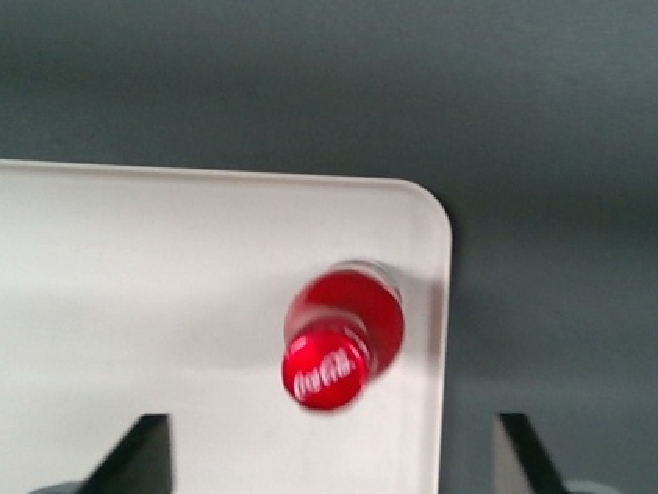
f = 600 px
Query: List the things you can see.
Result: A bottle, a tray, a dark surface and gripper fingers.
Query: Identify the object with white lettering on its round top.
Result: It is a Coca-Cola bottle.
Query: Can you tell how far the point at (211, 39) is from the camera?
Result: About 0.367 m.
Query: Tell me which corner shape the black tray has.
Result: The tray is white, with a rounded corner.
